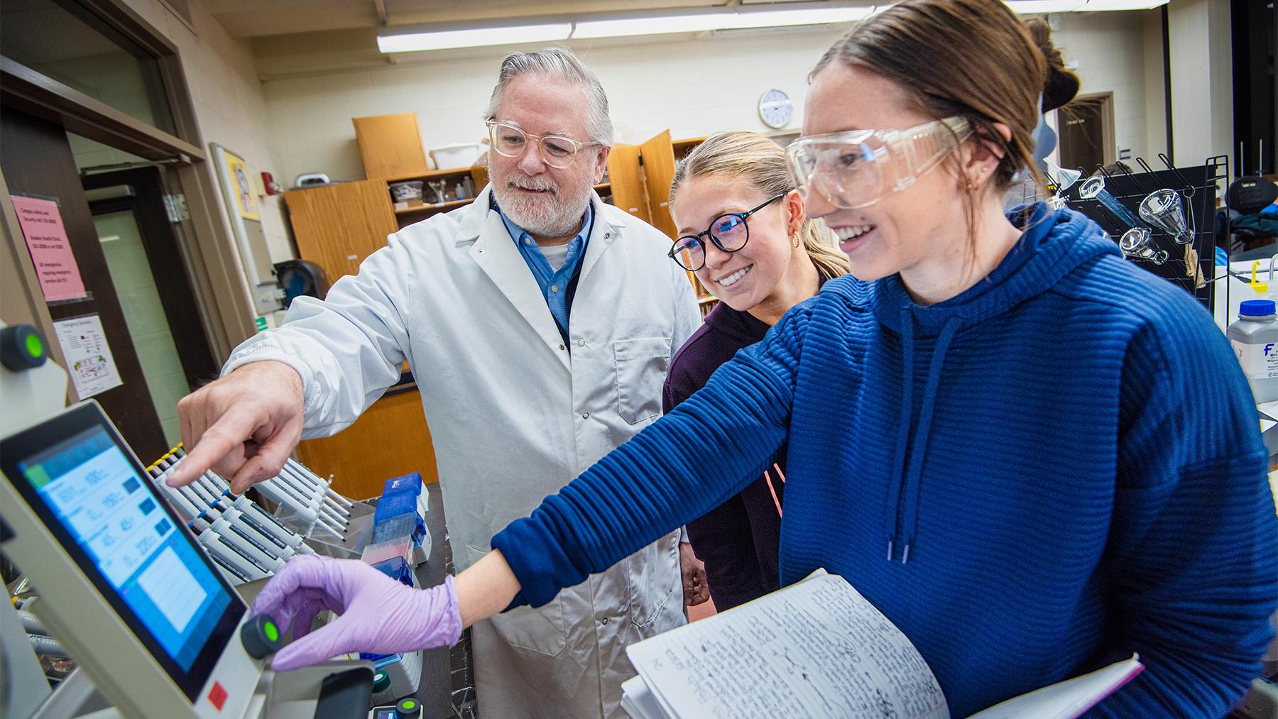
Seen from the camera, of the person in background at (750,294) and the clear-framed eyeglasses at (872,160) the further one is the person in background.
